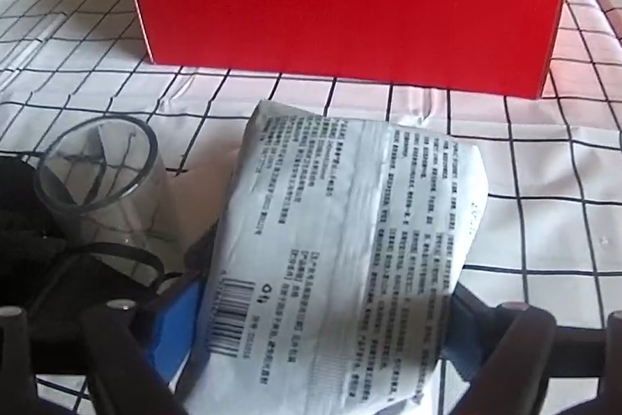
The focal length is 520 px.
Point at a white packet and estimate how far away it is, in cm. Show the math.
Pixel: (349, 224)
Endpoints: (213, 257), (444, 315)
Size in pixels = √((444 − 213)² + (315 − 257)²) = 238 px
Actual size ≈ 6.0 cm
Depth = focal length × actual size / size in pixels = 520 × 6.0 / 238 = 13.1 cm
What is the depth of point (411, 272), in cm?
12.3
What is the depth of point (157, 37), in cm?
35.2
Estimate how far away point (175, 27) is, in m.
0.342
